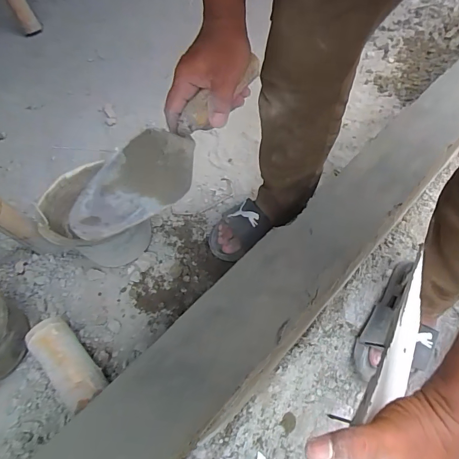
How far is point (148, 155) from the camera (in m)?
0.378
